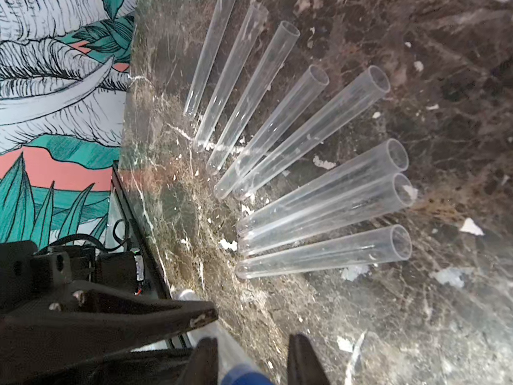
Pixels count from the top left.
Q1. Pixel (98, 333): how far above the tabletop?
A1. ~12.9 cm

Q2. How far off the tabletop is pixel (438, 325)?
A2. ~0.0 cm

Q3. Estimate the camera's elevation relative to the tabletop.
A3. ~15.0 cm

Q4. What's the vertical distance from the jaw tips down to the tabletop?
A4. ~9.7 cm

